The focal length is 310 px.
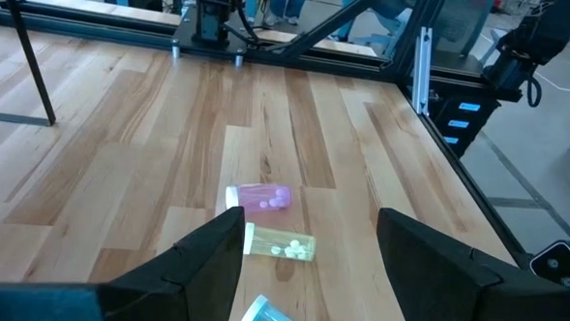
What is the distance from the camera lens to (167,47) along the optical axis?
542 mm

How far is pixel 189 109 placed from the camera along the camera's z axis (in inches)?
16.70

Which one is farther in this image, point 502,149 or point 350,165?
point 502,149

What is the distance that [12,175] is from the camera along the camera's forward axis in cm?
29.3

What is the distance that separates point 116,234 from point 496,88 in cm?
71.3

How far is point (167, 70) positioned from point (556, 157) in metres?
2.72

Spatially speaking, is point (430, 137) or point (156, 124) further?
point (430, 137)

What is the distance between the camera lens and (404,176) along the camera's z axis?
0.40 meters

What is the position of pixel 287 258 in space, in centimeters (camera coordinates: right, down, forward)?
(0.3, 8.7, 27.6)

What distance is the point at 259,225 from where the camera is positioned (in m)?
0.30

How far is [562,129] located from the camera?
8.384 ft

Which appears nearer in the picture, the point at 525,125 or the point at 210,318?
the point at 210,318

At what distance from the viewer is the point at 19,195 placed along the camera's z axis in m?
0.28

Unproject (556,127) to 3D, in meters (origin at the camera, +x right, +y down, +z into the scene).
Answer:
(2.269, -0.274, 2.569)

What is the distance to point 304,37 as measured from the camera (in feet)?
1.80

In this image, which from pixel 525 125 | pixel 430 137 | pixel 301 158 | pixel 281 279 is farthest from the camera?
pixel 525 125

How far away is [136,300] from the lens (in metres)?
0.04

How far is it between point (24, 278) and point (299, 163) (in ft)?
0.89

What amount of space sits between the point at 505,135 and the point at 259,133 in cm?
253.0

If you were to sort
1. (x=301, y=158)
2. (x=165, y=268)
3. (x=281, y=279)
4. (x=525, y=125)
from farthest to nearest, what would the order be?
(x=525, y=125) > (x=301, y=158) > (x=281, y=279) > (x=165, y=268)

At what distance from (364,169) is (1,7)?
0.63m

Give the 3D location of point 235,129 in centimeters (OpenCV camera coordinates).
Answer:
(-6.4, -4.0, 40.9)

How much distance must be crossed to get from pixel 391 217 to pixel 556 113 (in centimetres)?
364.2
